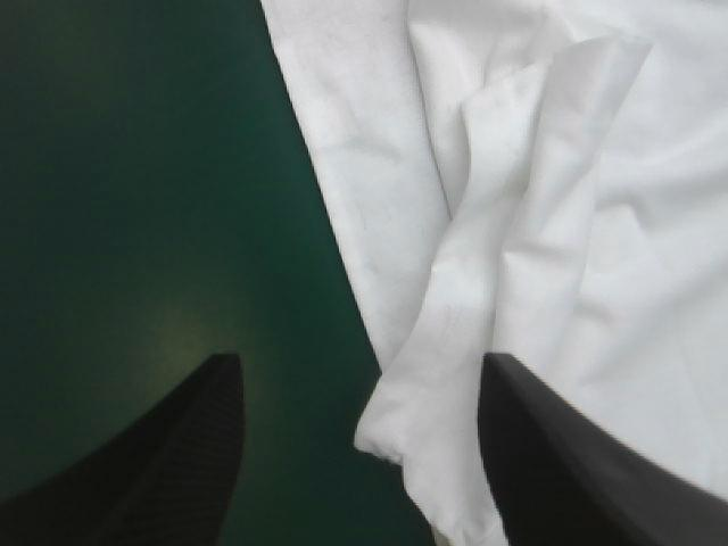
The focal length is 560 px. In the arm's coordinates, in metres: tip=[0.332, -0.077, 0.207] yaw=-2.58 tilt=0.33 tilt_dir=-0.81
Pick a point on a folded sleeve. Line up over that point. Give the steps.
Folded sleeve: at (456, 375)
Going straight down, the gripper lands at: (382, 307)
Gap right in the picture: about 0.031 m
Gap up in the picture: about -0.030 m
Picture right, in the arm's axes = (cos(yaw), sin(yaw)) = (cos(-2.58), sin(-2.58)) = (-0.846, -0.533)
Picture up, in the arm's axes = (-sin(yaw), cos(yaw)) = (0.533, -0.846)
Move = gap right * picture right + gap up * picture up = 0.031 * (-0.846, -0.533) + (-0.030) * (0.533, -0.846) = (-0.042, 0.009) m
Goal = tip + move = (0.332, -0.077) + (-0.042, 0.009) = (0.290, -0.068) m
Distance to move = sqrt((-0.042)^2 + 0.009^2) = 0.043 m
Lined up before the move (within 0.02 m)? 0.043 >= 0.02, so no
